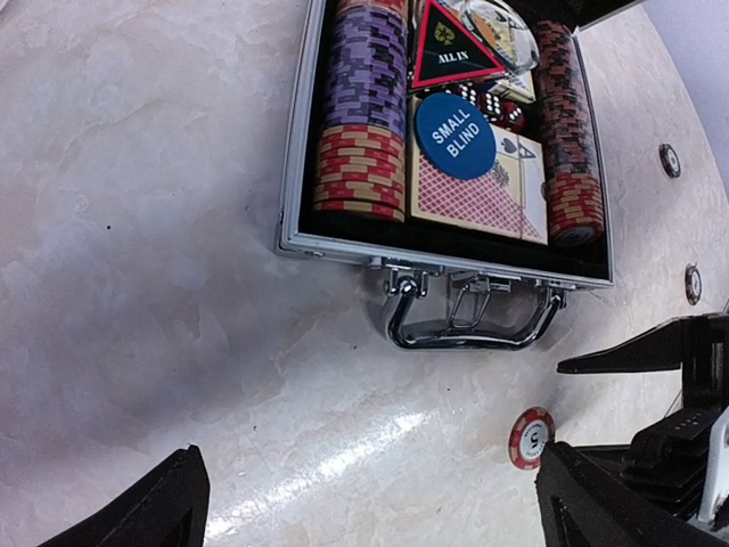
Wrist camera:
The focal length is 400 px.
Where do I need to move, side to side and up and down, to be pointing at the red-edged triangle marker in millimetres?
45mm to the right / 107mm up.
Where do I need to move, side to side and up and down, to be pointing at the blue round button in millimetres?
43mm to the right / 67mm up.
